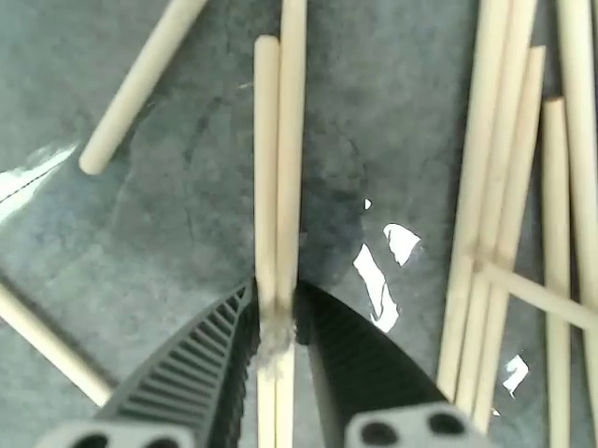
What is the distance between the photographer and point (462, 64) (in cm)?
11.6

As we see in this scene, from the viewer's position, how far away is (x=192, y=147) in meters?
0.122

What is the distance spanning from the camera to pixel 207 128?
0.395 feet

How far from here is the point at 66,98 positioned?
4.51 inches

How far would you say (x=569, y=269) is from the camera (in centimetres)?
13.3

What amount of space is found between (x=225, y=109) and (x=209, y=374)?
2.75 inches

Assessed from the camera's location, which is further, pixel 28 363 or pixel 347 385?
pixel 28 363

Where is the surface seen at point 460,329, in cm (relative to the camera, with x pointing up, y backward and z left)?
(-3.6, -14.2, -5.6)

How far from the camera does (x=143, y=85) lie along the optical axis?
113 mm

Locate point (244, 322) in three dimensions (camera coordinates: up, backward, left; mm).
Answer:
(-27, -111, 12)

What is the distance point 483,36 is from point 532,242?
66 mm

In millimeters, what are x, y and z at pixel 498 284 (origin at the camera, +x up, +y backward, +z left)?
(-20, -134, -65)

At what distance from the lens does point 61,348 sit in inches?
5.66

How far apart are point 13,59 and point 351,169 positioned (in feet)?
0.312

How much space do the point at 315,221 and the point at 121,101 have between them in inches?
2.56

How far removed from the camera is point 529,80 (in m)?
0.114

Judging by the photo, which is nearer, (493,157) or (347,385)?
(347,385)

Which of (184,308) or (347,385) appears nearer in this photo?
(347,385)

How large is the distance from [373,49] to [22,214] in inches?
4.37

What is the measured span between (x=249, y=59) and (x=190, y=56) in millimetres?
15

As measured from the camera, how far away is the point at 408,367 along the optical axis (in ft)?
0.301
